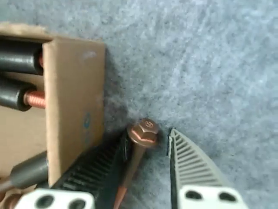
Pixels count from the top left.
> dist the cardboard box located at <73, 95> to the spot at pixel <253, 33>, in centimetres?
About 9.4 cm.
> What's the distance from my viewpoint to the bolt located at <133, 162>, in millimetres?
About 120 mm.
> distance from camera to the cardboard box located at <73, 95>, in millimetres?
About 86 mm.
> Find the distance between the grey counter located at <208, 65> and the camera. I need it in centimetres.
About 10.9 cm.
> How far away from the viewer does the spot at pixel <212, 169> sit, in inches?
About 3.5 in.
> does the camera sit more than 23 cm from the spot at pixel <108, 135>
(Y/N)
N.
